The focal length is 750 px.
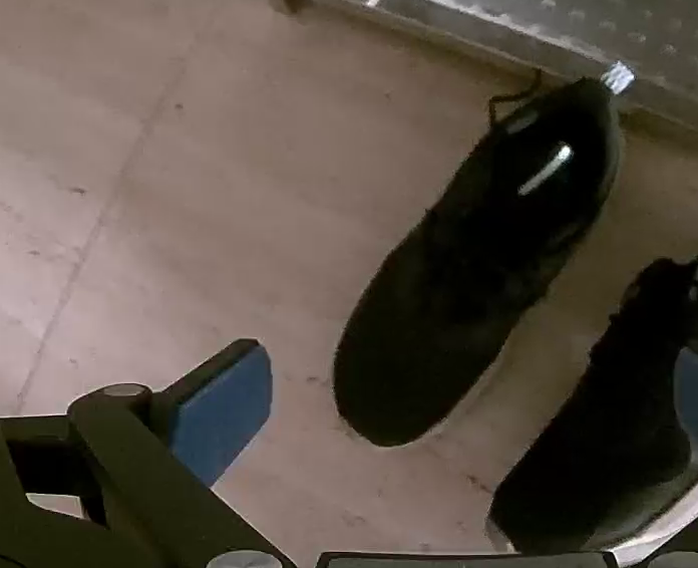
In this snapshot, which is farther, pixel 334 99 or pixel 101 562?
pixel 334 99

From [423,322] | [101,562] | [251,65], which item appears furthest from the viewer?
[251,65]

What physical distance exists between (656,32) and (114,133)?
0.386 m

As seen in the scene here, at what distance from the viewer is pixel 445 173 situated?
1.565 feet

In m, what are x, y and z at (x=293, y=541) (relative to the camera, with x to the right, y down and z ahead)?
(-0.040, 0.165, 0.458)

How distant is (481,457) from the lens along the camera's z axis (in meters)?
0.445

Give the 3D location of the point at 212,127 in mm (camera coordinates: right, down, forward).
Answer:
(-99, -107, 511)

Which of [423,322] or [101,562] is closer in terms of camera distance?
[101,562]

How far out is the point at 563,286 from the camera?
453 millimetres

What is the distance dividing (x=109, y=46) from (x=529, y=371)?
0.392 meters

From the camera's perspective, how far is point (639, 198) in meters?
0.452

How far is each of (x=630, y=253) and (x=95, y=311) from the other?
365 millimetres

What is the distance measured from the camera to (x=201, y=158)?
50.9 cm

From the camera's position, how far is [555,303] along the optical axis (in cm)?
45.2

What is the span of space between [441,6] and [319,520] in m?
0.336

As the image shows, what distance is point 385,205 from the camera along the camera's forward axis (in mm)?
481

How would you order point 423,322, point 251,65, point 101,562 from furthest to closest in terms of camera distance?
point 251,65 > point 423,322 > point 101,562

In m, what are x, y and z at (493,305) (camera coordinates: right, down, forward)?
(0.076, 0.012, 0.388)

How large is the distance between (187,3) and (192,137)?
113 mm

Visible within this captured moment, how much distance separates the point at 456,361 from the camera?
404 mm

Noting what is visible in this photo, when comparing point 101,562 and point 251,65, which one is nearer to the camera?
point 101,562

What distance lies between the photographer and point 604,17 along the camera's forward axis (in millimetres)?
426

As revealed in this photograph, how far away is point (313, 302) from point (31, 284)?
218 millimetres
